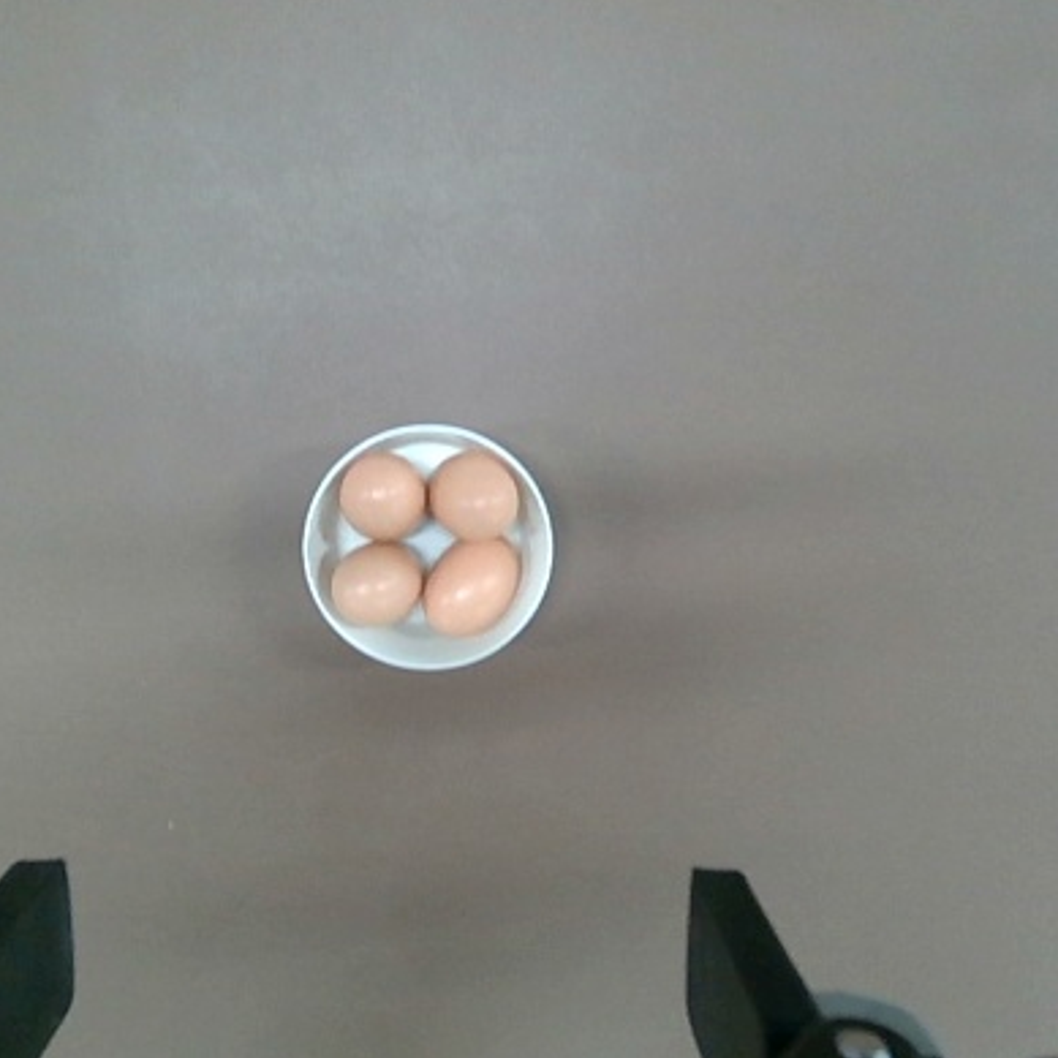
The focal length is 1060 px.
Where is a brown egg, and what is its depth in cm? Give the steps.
Pixel: (471, 586)
Edges: (471, 542), (471, 635)
Size in the image = 635 - 542 = 93 px
Real size ~ 4.5 cm
Depth = focal length * real size / size in the image = 1060 * 4.5 / 93 = 51.3 cm
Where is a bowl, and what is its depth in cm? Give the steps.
Pixel: (406, 645)
Edges: (303, 548), (553, 548)
Size in the image = 553 - 303 = 250 px
Real size ~ 12.2 cm
Depth = focal length * real size / size in the image = 1060 * 12.2 / 250 = 51.7 cm
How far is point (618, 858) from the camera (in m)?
0.582
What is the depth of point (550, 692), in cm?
56.5
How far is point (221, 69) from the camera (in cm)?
50.9
